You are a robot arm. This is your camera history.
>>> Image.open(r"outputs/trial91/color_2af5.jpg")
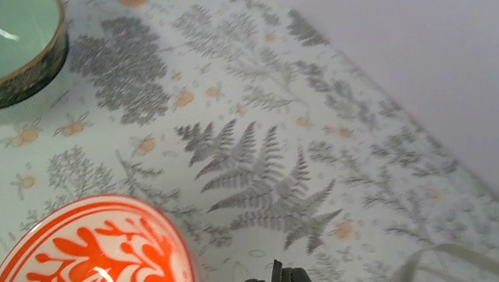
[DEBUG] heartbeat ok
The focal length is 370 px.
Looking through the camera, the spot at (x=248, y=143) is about 33 cm away.
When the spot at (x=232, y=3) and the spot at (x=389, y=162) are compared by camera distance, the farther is the spot at (x=232, y=3).
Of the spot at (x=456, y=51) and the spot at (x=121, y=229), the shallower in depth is the spot at (x=121, y=229).
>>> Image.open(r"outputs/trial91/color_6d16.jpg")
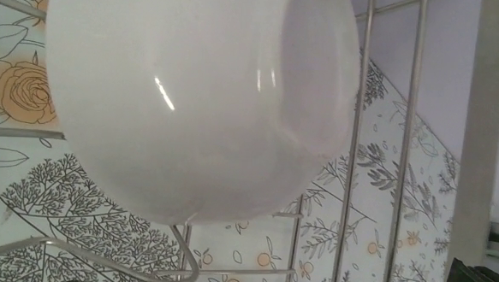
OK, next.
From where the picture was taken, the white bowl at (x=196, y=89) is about 9 cm away.
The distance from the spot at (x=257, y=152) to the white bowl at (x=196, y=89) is 2 cm.
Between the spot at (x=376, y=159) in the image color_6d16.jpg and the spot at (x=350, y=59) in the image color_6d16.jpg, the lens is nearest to the spot at (x=350, y=59) in the image color_6d16.jpg.
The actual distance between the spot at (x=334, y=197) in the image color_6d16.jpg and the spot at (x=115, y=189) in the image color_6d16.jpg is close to 17 cm.
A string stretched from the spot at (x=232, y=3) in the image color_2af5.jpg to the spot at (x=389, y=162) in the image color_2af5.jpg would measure 24 cm.
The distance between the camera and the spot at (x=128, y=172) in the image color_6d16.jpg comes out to 10 cm.
